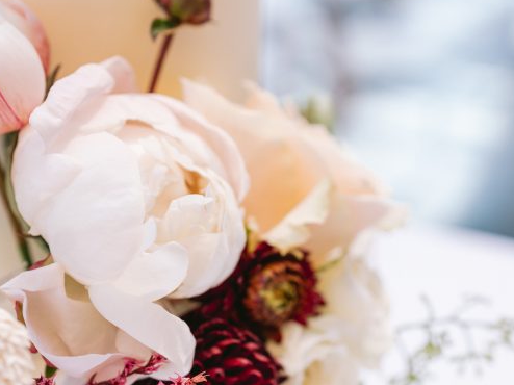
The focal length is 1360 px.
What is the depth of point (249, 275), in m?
0.506
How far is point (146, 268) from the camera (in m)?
0.426
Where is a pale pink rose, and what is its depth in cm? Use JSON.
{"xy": [131, 203], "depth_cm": 42.2}
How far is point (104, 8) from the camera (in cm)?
52.3
